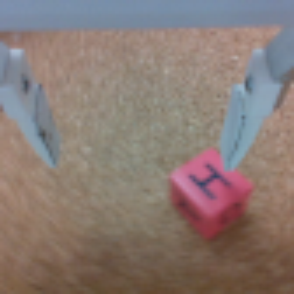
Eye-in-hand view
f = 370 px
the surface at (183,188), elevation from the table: 3.6 cm
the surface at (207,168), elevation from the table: 3.7 cm
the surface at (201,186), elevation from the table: 3.6 cm
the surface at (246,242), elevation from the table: 0.0 cm
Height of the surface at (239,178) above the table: 3.6 cm
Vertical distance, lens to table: 22.7 cm
